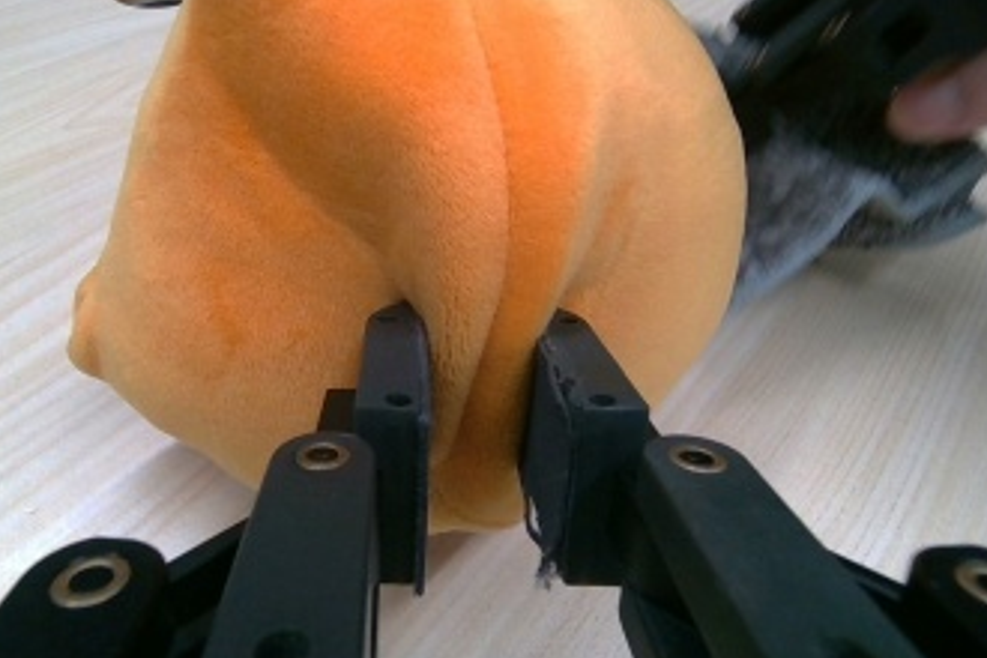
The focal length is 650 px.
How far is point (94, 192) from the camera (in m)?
0.23
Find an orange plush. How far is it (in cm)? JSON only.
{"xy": [441, 192], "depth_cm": 10.1}
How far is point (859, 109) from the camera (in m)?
0.17
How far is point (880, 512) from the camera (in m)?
0.17
